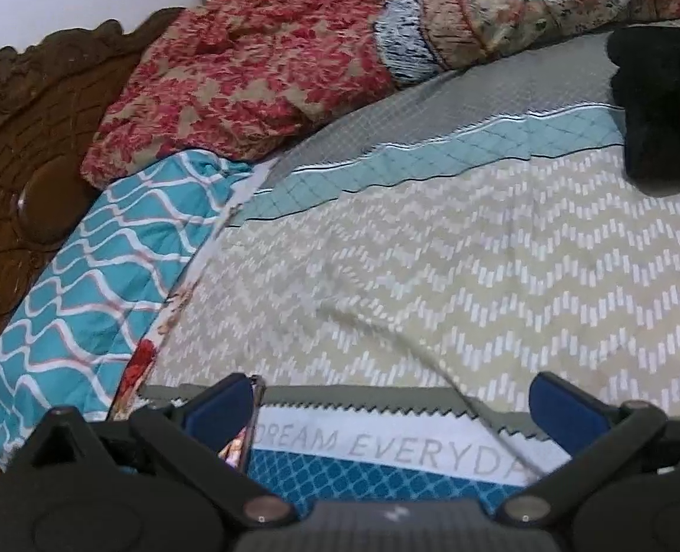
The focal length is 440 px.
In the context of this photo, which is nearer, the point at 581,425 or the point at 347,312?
the point at 581,425

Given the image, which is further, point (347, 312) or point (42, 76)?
point (42, 76)

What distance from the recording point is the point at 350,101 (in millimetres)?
654

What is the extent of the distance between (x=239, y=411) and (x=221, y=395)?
0.01 m

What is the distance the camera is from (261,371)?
0.39 meters

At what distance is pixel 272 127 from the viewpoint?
29.00 inches

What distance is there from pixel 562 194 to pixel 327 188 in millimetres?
304

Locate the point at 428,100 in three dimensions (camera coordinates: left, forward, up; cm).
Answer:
(-11.8, 57.1, 24.5)

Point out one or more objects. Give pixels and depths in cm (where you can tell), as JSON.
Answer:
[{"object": "phone", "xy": [244, 436]}, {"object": "patterned bedspread", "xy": [504, 247], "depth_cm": 32.7}, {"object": "teal wavy pillow", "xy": [109, 283], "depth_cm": 57.1}]

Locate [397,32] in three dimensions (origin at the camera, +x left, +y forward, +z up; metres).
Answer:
(-0.076, 0.584, 0.364)

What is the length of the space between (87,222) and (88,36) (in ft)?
1.70

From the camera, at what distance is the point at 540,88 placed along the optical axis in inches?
17.84

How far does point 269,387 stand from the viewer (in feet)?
1.22

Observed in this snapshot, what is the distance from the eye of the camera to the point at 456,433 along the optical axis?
0.813 feet

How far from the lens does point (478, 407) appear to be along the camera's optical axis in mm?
248

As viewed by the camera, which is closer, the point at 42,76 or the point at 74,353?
the point at 74,353

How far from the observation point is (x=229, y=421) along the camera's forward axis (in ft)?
0.40

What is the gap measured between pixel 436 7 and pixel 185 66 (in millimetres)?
589
